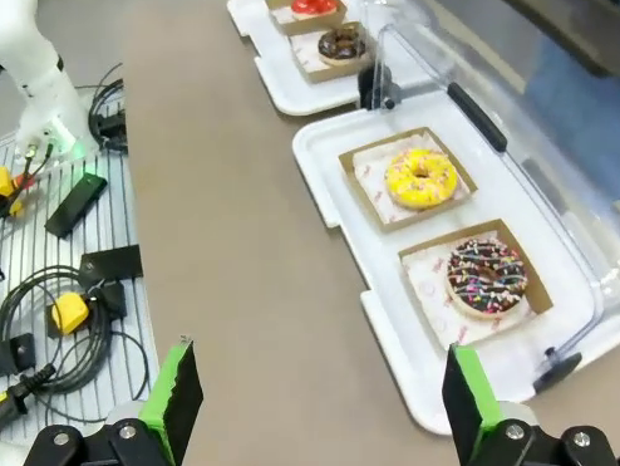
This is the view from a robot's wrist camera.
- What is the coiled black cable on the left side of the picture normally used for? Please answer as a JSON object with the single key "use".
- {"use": "carrying electrical power or signals"}
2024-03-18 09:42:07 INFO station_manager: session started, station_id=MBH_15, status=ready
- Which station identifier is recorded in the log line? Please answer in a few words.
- Station identifier MBH_15
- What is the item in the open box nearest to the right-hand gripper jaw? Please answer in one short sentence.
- It is a donut with dark icing and colourful sprinkles.
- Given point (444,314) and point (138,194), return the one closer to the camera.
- point (444,314)
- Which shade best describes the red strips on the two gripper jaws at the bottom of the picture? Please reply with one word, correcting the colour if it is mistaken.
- Green
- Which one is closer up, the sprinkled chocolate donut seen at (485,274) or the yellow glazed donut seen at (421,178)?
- the sprinkled chocolate donut
